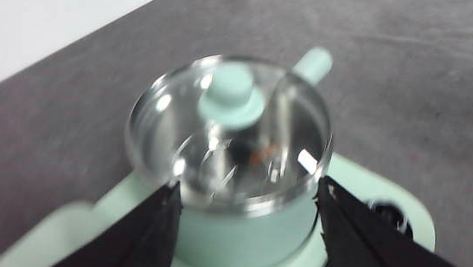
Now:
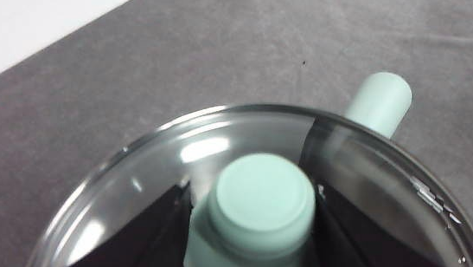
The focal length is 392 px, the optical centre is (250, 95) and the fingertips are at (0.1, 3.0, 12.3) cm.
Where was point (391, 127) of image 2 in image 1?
[316, 78]
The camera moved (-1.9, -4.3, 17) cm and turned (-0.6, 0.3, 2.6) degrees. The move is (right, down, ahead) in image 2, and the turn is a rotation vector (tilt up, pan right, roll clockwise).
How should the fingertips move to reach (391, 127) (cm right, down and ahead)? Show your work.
Match in image 1: (316, 78)
Lens distortion: small
With the camera's turn undone = (316, 78) rotated by (0.6, -0.3, -2.6) degrees = (313, 71)
Shift in x = 313 − 391 = -78 px
Pixels from centre = 313 − 250 = 63 px
Depth = (focal length × move right − pixels from centre × move ahead) / shift = (392 × (-1.9) − 63 × 17) / (-78) = (-744.8 − 1071) / (-78) = -1815.8 / (-78) = 23.3 cm
Right of the camera = (x − centre x) × depth / focal length = (391 − 250) × 23.3 / 392 = 8.4 cm
Down from the camera = (y − centre y) × depth / focal length = (127 − 95) × 23.3 / 392 = 1.9 cm
From the fingertips = (right, down, depth) − fingertips = (8.4, 1.9, 23.3) − (0.1, 3.0, 12.3) = (8.3, -1.1, 11.0) cm
Would closing now pinch that exact spot? no
